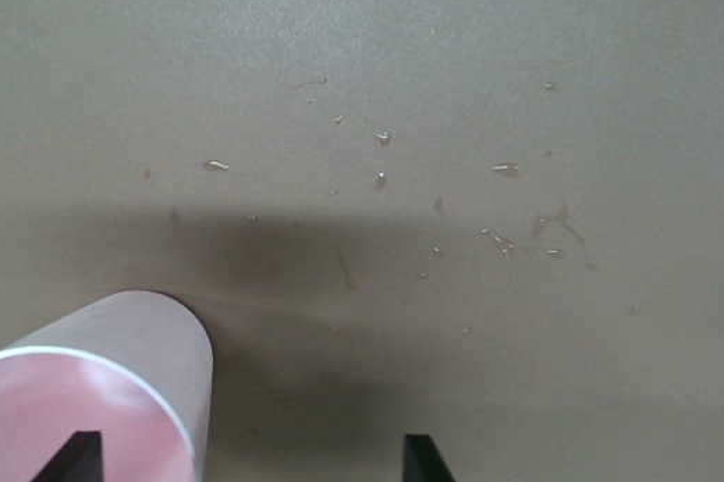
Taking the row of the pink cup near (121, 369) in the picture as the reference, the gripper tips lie below it.
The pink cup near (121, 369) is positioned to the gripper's left.
